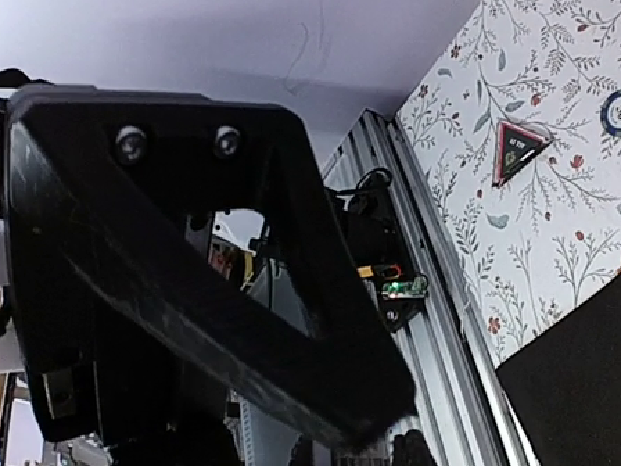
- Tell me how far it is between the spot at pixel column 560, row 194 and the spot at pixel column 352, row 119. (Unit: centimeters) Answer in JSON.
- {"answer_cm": 37.9}
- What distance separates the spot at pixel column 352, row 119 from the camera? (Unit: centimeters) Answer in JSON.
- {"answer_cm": 66.1}
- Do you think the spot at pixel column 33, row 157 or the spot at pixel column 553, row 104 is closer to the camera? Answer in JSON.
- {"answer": "spot at pixel column 33, row 157"}
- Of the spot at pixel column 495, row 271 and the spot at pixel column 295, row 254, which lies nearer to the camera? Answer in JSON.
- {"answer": "spot at pixel column 295, row 254"}
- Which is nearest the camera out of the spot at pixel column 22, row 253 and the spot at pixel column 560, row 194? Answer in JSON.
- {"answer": "spot at pixel column 22, row 253"}
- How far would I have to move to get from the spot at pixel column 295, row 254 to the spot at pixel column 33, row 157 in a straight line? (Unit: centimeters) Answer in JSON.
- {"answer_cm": 4.9}
